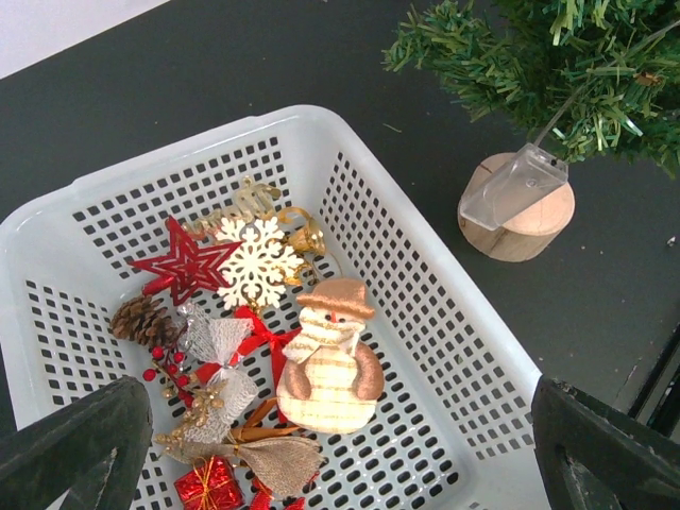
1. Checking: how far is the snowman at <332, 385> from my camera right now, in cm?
31.9 centimetres or so.
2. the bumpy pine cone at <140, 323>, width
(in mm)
Around 46 millimetres across.
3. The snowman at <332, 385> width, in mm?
73 millimetres or so.
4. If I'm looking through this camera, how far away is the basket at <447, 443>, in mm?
Roughly 318 millimetres from the viewpoint.
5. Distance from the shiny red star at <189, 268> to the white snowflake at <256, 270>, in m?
My estimate is 0.054 metres.
